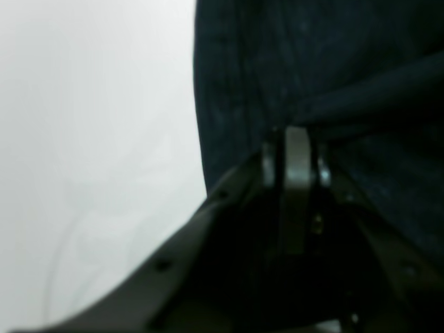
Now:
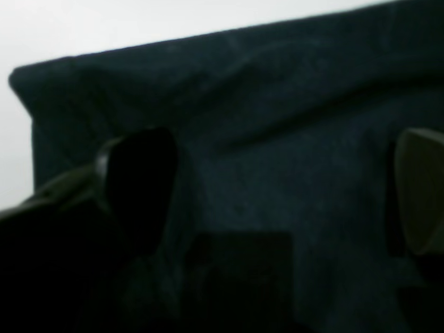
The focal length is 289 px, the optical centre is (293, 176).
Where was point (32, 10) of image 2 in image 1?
out of view
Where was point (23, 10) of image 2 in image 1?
out of view
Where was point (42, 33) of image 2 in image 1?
out of view
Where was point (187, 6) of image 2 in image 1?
out of view
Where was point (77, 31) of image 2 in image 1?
out of view
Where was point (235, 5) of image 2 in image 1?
out of view
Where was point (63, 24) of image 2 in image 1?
out of view
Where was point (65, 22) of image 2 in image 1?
out of view
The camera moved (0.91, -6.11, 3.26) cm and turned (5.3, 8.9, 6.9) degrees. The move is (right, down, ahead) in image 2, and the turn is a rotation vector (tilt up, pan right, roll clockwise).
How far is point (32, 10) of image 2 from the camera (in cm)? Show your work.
Same point in image 1: out of view, so can't triangulate
Depth: about 10.7 cm
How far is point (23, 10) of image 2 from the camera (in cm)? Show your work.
Same point in image 1: out of view, so can't triangulate
Depth: about 10.7 cm
